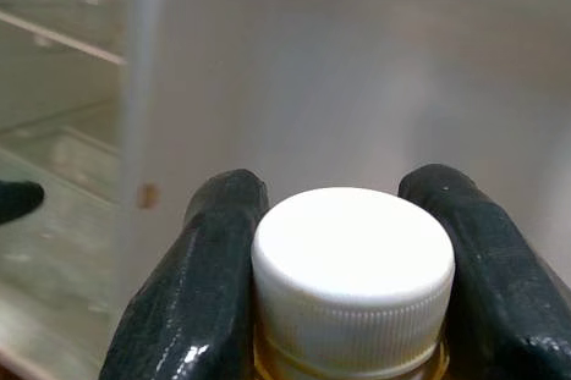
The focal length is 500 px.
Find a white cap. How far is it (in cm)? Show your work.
Location: (353, 263)
Edge pixels: (257, 291), (449, 291)
Apparent span = 449 - 257 = 192 px
Real span ≈ 2.4 cm
Depth = focal length × real span / apparent span = 500 × 2.4 / 192 = 6.2 cm
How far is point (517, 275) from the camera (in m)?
0.061
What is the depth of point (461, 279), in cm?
6.5
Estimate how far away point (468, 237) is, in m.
0.068
